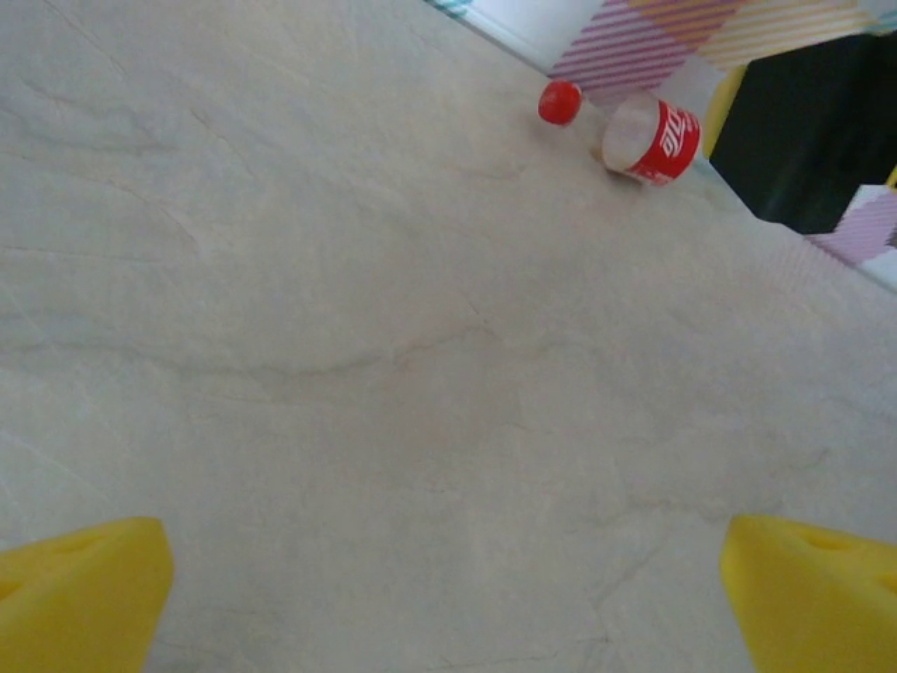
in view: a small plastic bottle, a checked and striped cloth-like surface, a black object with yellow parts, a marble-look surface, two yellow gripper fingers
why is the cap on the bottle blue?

the bottle's cap is actually red, not blue.

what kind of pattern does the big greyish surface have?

marble-like veins

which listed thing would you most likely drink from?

bottle

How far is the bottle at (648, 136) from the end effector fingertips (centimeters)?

40.9 centimetres

